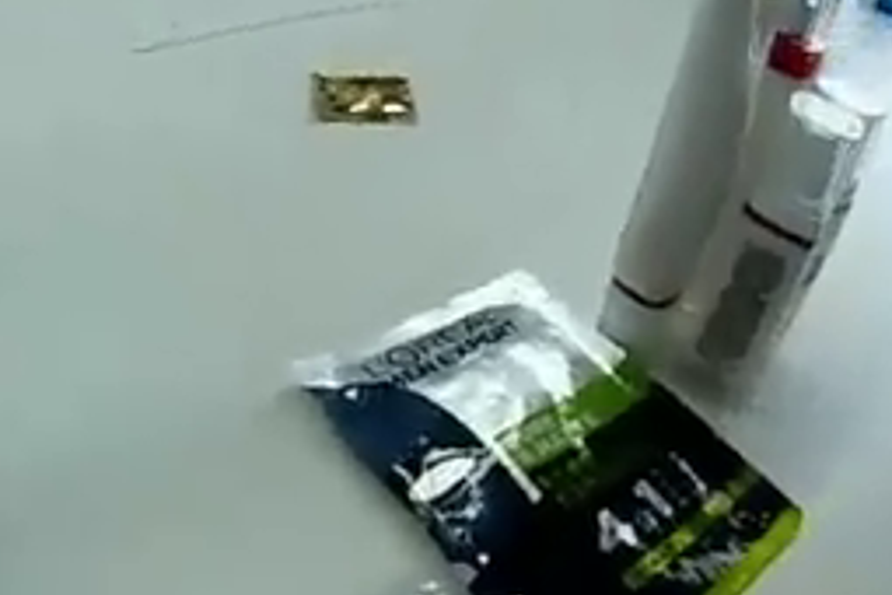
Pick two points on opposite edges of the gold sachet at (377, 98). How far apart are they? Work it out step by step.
Real span ≈ 6.4 cm
Edge pixels: (309, 98), (414, 98)
Apparent span = 414 - 309 = 105 px
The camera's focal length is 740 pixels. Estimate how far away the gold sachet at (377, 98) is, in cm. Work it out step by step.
Depth = focal length × real span / apparent span = 740 × 6.4 / 105 = 45.1 cm
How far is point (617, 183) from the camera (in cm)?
38.9
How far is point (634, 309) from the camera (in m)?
0.27
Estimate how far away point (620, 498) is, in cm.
23.5
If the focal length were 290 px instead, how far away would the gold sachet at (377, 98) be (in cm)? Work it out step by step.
Depth = focal length × real span / apparent span = 290 × 6.4 / 105 = 17.7 cm
